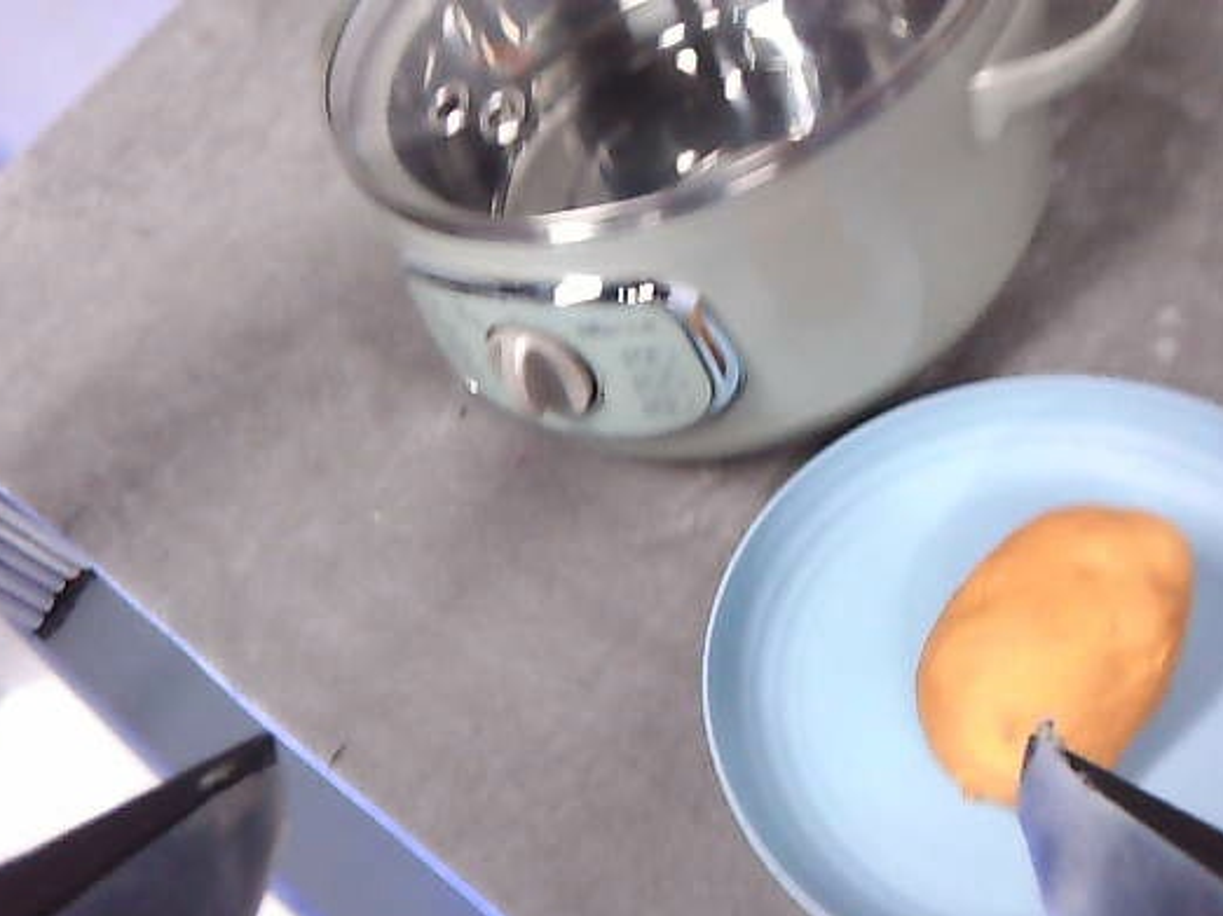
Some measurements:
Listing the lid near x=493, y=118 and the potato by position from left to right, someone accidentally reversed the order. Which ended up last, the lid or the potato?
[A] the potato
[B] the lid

B

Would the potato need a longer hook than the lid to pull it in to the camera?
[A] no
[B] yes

A

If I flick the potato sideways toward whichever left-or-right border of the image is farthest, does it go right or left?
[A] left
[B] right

A

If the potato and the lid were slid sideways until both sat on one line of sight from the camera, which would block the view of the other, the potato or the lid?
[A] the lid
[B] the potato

B

